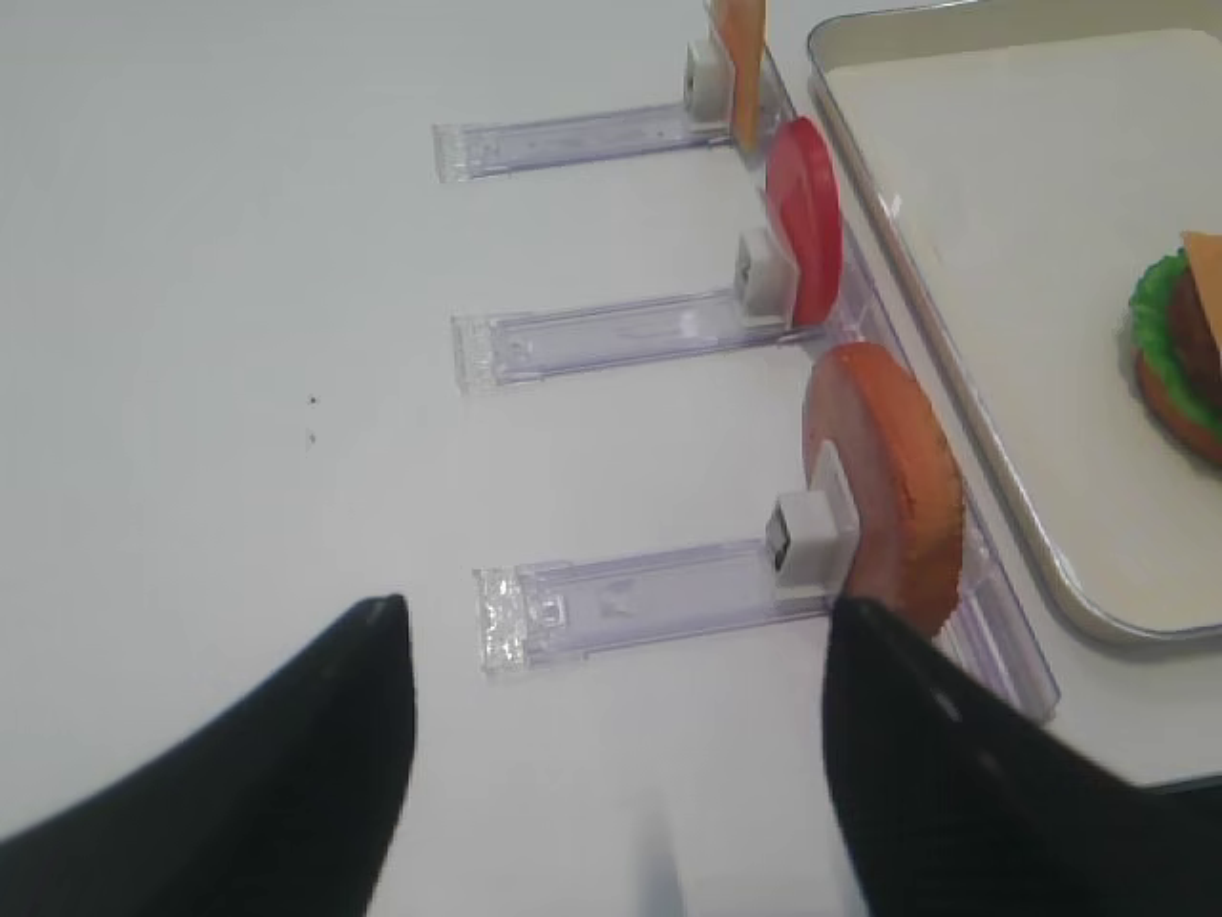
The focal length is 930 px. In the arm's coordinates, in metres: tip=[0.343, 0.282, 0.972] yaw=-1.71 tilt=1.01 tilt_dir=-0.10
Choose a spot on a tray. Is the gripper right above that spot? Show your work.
Tray: pixel (1028, 144)
Going straight down, the gripper lands at: (662, 906)
Error right in the image ≈ 0.199 m
Error up in the image ≈ 0.344 m
Image right, in the arm's axes = (cos(yaw), sin(yaw)) = (cos(-1.71), sin(-1.71)) = (-0.139, -0.990)
Image up, in the arm's axes = (-sin(yaw), cos(yaw)) = (0.990, -0.139)
Move = error right · image right + error up · image up = 0.199 · (-0.139, -0.990) + 0.344 · (0.990, -0.139) = (0.313, -0.245) m
Goal = tip + move = (0.343, 0.282) + (0.313, -0.245) = (0.656, 0.037) m
Length of the move = √(0.313² + (-0.245)²) = 0.397 m
Lined up (within 0.02 m)? 0.397 ≥ 0.02, so no
